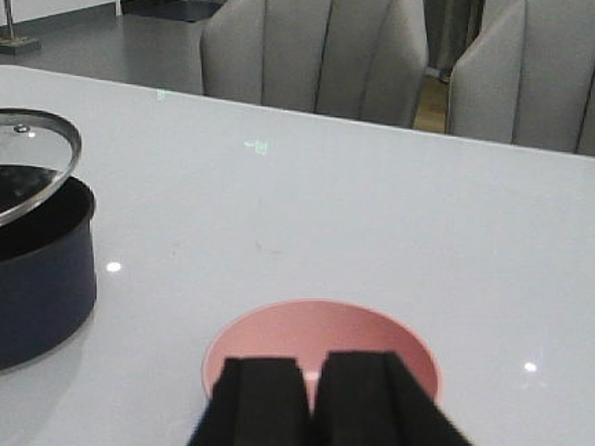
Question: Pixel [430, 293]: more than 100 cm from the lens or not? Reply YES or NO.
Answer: NO.

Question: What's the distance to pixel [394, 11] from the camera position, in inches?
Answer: Approximately 52.1 in.

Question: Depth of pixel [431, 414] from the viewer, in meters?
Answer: Approximately 0.093 m.

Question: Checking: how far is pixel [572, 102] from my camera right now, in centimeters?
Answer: Approximately 125.5 cm.

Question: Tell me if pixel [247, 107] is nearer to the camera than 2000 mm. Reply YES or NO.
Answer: YES.

